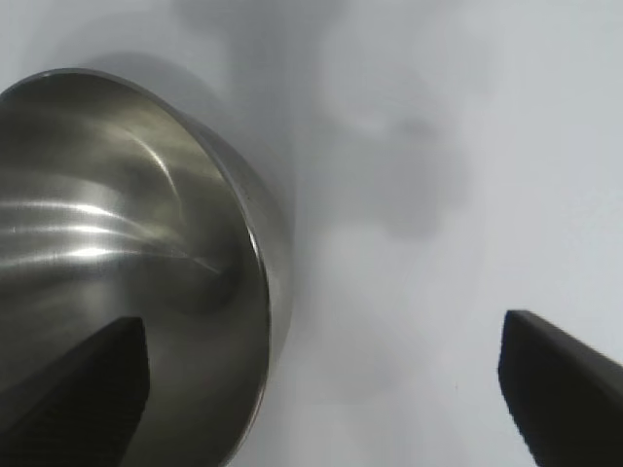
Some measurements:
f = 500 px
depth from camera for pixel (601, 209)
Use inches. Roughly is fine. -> Around 9in.
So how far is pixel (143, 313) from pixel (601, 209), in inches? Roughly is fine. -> Around 10in.
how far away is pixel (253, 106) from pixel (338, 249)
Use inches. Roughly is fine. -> Around 4in.
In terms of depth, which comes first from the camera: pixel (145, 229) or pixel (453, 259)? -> Pixel (453, 259).
